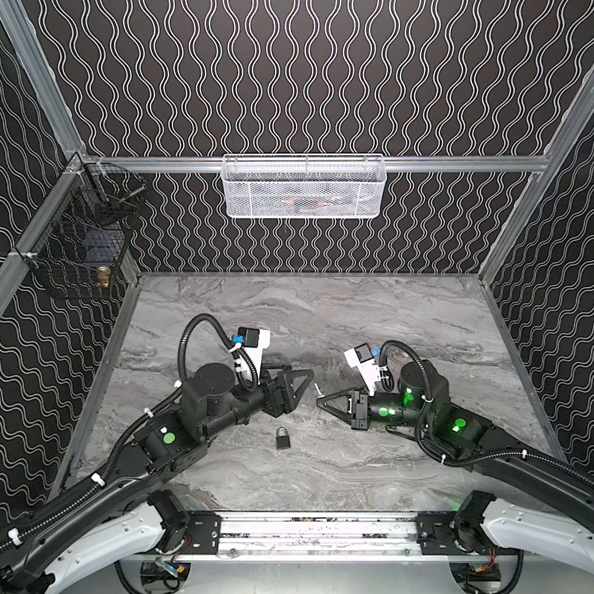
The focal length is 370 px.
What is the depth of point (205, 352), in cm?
103.6
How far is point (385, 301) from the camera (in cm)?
115.8
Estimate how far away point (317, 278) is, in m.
1.219
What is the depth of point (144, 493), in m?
0.494
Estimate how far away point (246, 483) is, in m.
0.826
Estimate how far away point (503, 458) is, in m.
0.515
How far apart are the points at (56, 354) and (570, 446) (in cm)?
123.9
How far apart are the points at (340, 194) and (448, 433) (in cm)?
64.2
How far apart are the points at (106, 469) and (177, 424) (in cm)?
10.3
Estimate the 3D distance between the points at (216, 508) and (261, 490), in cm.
10.0
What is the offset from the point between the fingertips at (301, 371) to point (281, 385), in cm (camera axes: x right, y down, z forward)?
-3.4, 1.2, -7.6
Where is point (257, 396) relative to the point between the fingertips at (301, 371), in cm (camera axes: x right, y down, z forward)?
-7.3, 2.8, -8.2
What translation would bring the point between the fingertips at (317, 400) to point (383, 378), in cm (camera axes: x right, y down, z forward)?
11.7, -4.7, -3.4
